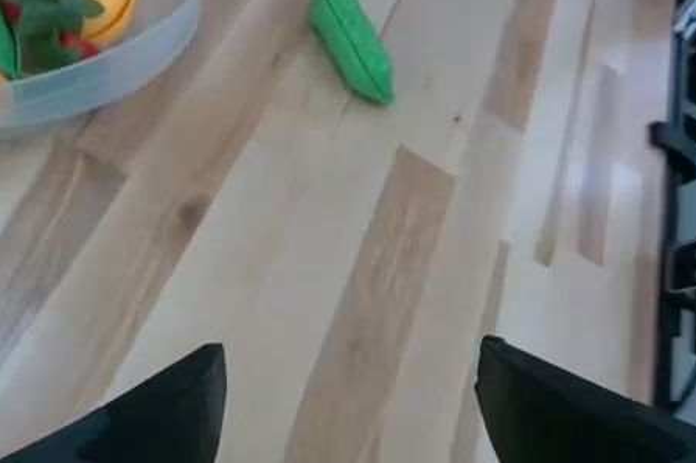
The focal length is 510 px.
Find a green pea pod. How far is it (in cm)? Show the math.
Position in the image: (347, 30)
Edge pixels: (335, 56), (376, 34)
Size in pixels = sqrt((376 - 335)**2 + (56 - 34)**2) = 47 px
Physical size ~ 3.0 cm
Distance = focal length * physical size / size in pixels = 510 * 3.0 / 47 = 32.6 cm
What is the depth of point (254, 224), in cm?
28.1
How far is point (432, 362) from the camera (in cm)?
29.3
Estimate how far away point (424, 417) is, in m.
0.280
